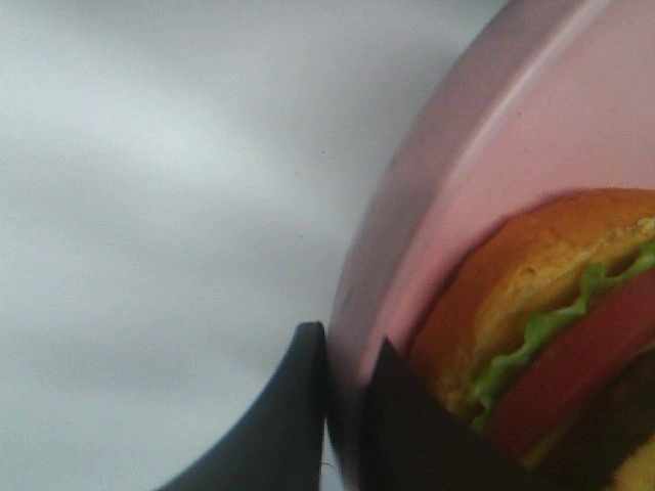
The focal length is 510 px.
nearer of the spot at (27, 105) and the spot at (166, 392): the spot at (27, 105)
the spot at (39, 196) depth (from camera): 20.7 cm
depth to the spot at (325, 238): 26.7 cm
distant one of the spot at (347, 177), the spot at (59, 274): the spot at (347, 177)
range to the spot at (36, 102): 19.5 cm
